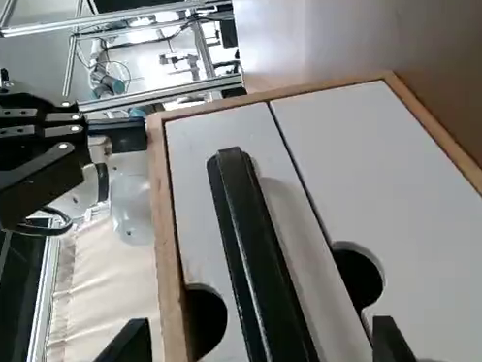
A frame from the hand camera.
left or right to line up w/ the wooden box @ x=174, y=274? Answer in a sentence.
Relative to my fingers, the wooden box @ x=174, y=274 is on my left.

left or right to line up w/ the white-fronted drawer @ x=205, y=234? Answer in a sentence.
Relative to my fingers, the white-fronted drawer @ x=205, y=234 is on my left.

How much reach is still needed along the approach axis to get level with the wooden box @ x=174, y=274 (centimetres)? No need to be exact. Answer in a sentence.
In the gripper's forward direction, the gap from the tips to the wooden box @ x=174, y=274 measures 4 cm.

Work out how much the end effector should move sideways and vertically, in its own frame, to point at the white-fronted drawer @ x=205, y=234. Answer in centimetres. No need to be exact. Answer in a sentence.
The alignment correction needed for the white-fronted drawer @ x=205, y=234 in the gripper frame is 4 cm left and 2 cm up.

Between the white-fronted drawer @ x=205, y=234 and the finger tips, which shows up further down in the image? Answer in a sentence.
In the image, the finger tips appear further down.

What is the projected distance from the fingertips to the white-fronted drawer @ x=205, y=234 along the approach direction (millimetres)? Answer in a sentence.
The fingertips would draw even with the white-fronted drawer @ x=205, y=234 after a forward move of 61 mm.

